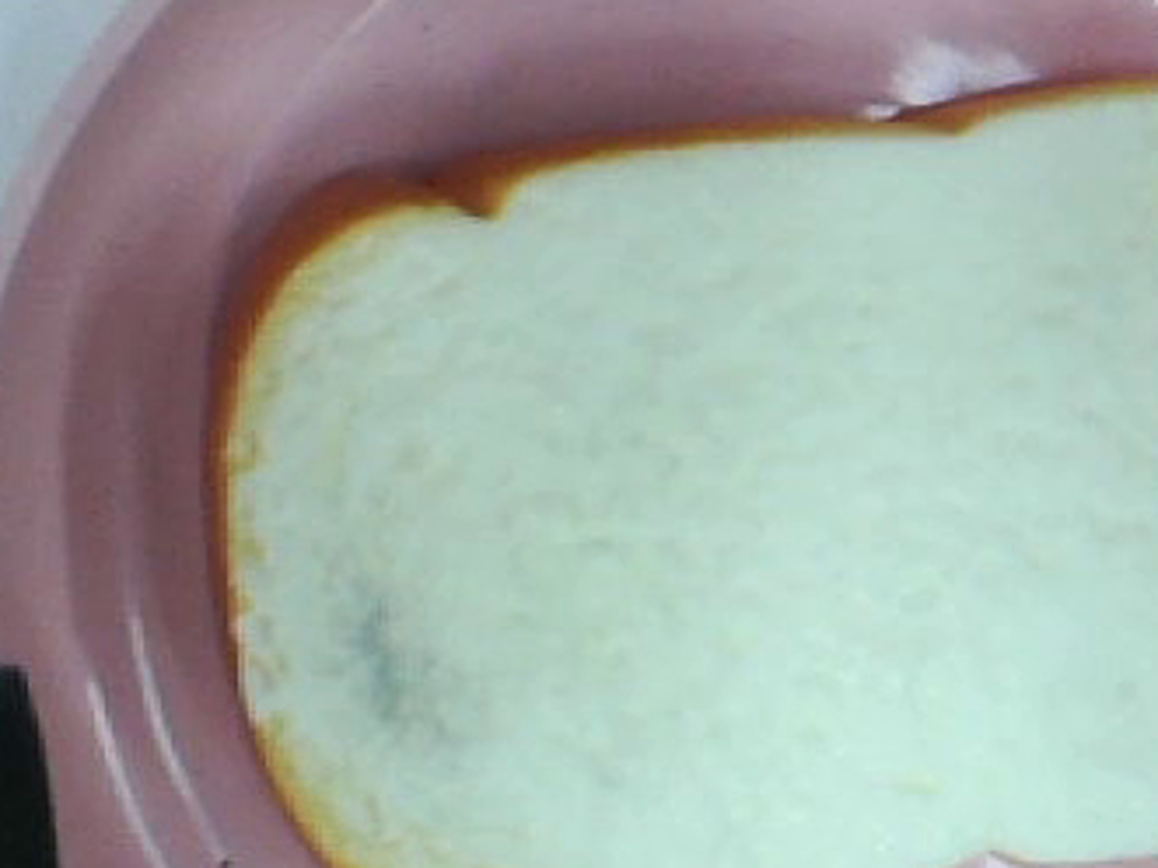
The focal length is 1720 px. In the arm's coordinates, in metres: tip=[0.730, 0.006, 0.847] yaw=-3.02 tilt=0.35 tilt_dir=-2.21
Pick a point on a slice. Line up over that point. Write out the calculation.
Slice: at (722, 498)
Going straight down, the gripper lands at: (496, 508)
Offset right in the picture ≈ 0.027 m
Offset up in the picture ≈ 0.001 m
Picture right, in the arm's axes = (cos(yaw), sin(yaw)) = (cos(-3.02), sin(-3.02)) = (-0.993, -0.121)
Picture up, in the arm's axes = (-sin(yaw), cos(yaw)) = (0.121, -0.993)
Move = offset right × picture right + offset up × picture up = 0.027 × (-0.993, -0.121) + 0.001 × (0.121, -0.993) = (-0.027, -0.004) m
Target = tip + move = (0.730, 0.006) + (-0.027, -0.004) = (0.703, 0.002) m
Distance to move = √((-0.027)² + (-0.004)²) = 0.027 m
Lined up before the move (within 0.02 m)? 0.027 ≥ 0.02, so no
